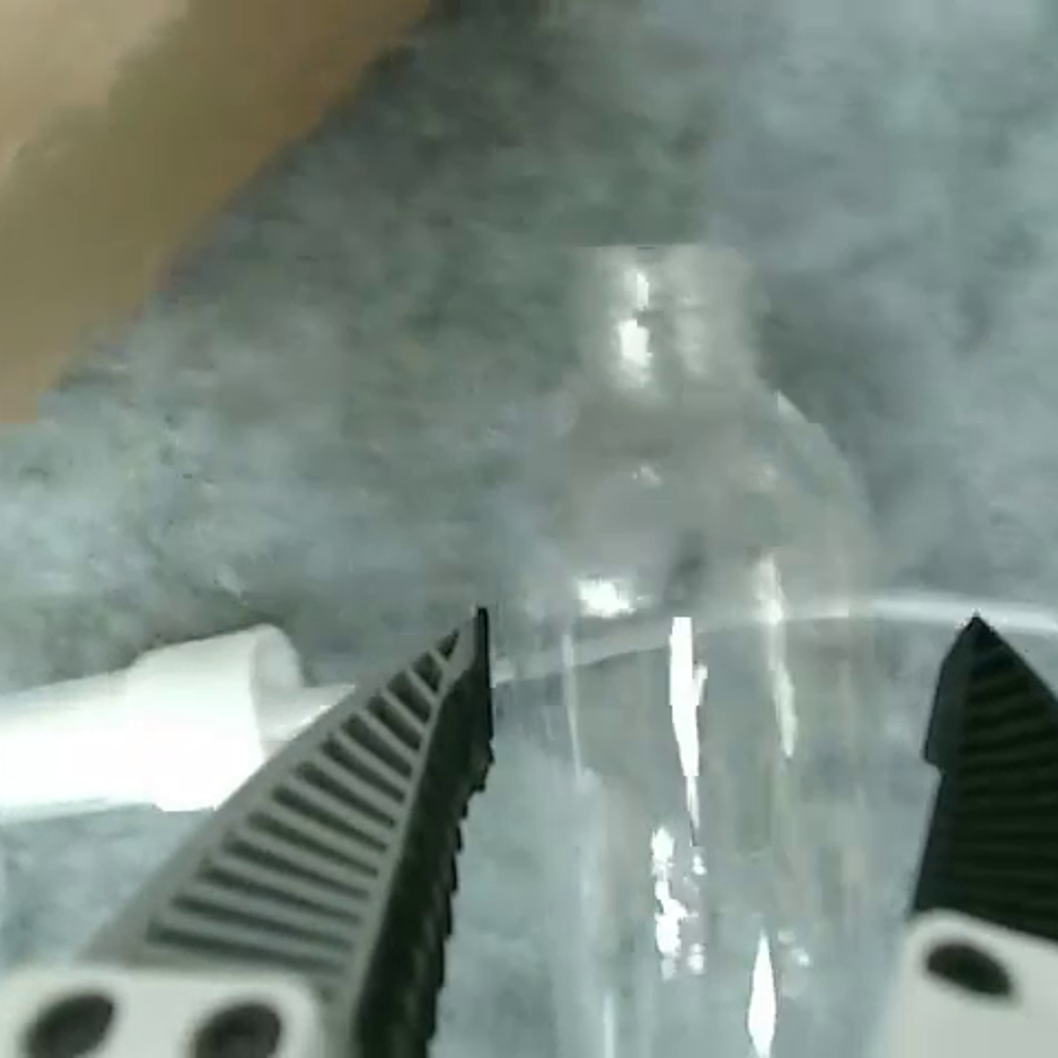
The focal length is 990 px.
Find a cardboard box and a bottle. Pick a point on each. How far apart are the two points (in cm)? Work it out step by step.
Cardboard box: pixel (76, 133), depth: about 8.4 cm
Bottle: pixel (693, 523), depth: about 14.0 cm
Difference across the image: about 6.6 cm
Depth difference = 14.0 - 8.4 = 5.6 cm
Straight-line distance = sqrt(difference across the image^2 + depth difference^2) = sqrt(6.6^2 + 5.6^2) = 8.7 cm
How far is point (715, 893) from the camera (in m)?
0.148
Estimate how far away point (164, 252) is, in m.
0.123
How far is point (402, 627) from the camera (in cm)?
14.2
